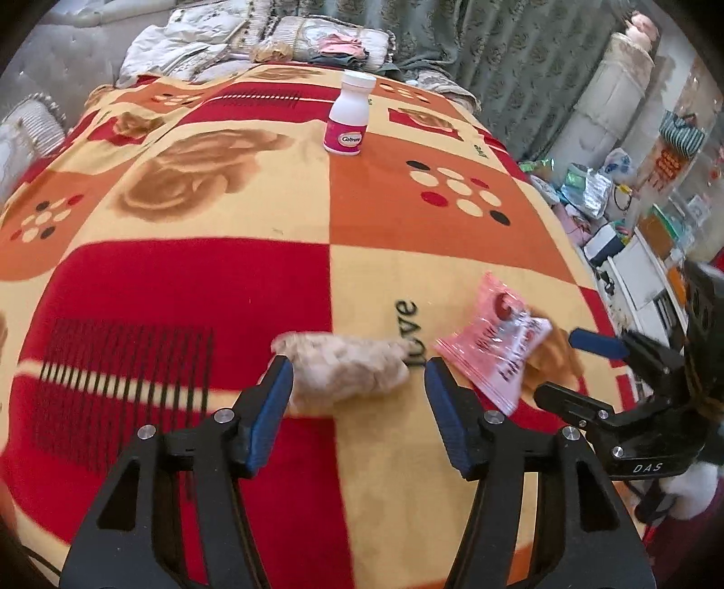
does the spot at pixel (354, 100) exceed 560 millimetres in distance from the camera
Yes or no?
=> No.
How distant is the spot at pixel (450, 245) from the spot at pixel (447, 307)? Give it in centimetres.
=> About 7.4 centimetres.
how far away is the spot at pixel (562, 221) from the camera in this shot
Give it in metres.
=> About 1.506 metres.
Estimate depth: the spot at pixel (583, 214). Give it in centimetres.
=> About 145.4 centimetres.
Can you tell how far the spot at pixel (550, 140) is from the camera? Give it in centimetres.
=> About 163.8 centimetres.
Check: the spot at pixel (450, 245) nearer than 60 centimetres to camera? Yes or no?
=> Yes.
